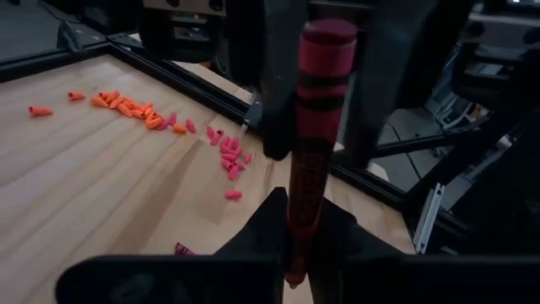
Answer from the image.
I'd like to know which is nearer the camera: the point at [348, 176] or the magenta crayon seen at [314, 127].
The magenta crayon seen at [314, 127]

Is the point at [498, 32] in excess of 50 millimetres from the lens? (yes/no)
Yes

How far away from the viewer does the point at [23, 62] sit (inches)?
About 14.9 inches

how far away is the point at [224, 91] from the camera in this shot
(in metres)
About 0.611 metres

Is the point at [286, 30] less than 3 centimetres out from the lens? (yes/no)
No

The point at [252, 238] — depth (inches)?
About 2.5 inches

